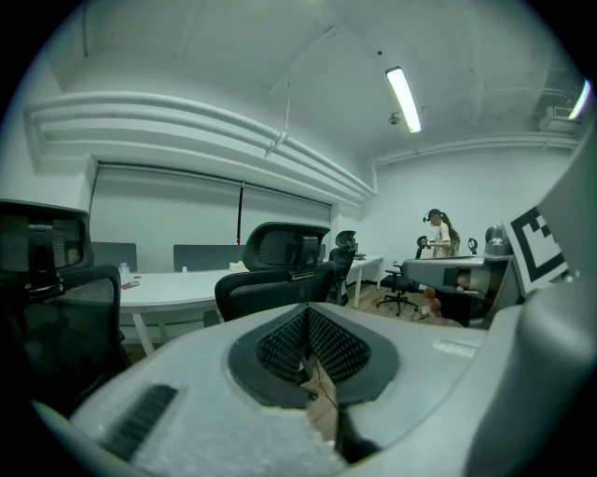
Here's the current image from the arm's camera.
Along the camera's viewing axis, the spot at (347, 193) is 250 centimeters out.
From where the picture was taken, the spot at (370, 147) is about 257 centimeters away.
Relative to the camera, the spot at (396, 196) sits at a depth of 259 centimeters.
